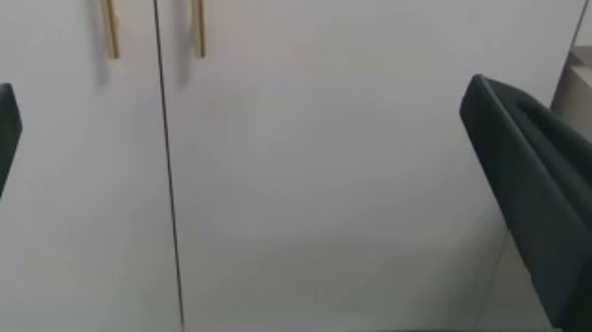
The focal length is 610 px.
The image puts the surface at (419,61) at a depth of 61.5 centimetres.
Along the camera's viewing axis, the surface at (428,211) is 74.8 centimetres out.
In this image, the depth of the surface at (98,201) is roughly 67.3 centimetres.
